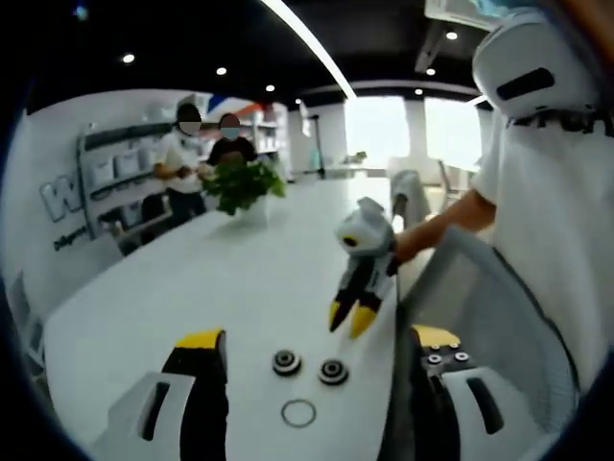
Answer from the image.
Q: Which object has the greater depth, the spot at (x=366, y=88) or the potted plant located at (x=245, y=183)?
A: The spot at (x=366, y=88) sits farther back.
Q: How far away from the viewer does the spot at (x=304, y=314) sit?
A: 37cm, roughly.
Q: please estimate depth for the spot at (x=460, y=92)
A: The spot at (x=460, y=92) sits about 311cm away.
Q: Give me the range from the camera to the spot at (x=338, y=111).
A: I'd say 453cm.
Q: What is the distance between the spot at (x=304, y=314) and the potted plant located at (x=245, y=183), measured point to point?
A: Straight line: 62cm.
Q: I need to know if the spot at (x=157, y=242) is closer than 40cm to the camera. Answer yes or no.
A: No
